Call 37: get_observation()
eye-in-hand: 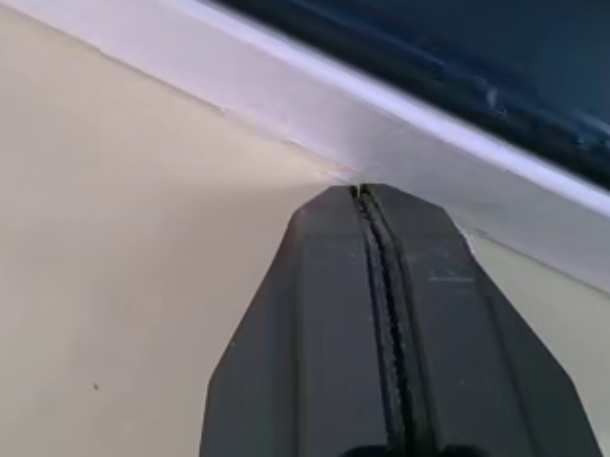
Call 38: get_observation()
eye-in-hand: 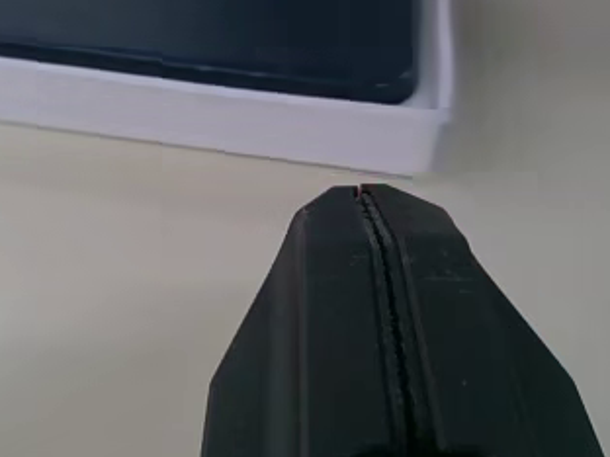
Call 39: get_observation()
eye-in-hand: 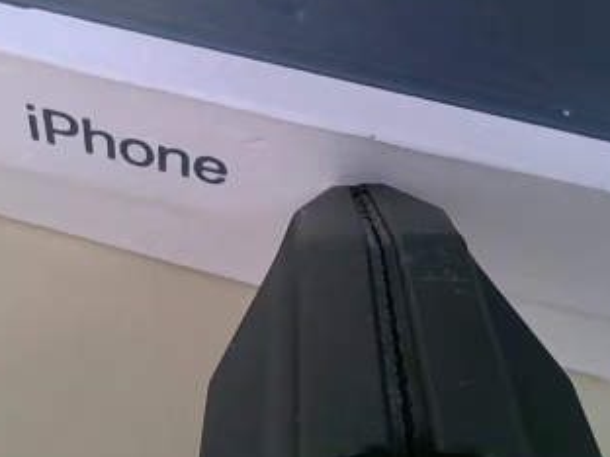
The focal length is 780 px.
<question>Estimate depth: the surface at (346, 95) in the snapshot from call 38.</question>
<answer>The distance between the camera and the surface at (346, 95) in the snapshot from call 38 comes out to 17.2 cm.</answer>
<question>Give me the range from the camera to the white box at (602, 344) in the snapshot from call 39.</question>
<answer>Judging by eye, the white box at (602, 344) in the snapshot from call 39 is 12.3 cm from the camera.</answer>
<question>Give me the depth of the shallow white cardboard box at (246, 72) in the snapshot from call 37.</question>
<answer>Measured from the camera, the shallow white cardboard box at (246, 72) in the snapshot from call 37 is 9.0 cm away.</answer>
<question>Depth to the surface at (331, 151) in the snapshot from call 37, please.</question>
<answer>The camera is separated from the surface at (331, 151) in the snapshot from call 37 by 9.8 cm.</answer>
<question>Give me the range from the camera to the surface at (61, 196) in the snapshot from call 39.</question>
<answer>The surface at (61, 196) in the snapshot from call 39 lies at roughly 12.2 cm from the camera.</answer>
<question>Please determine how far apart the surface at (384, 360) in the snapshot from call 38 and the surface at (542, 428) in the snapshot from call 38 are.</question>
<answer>From the surface at (384, 360) in the snapshot from call 38 to the surface at (542, 428) in the snapshot from call 38 it is 1.3 cm.</answer>
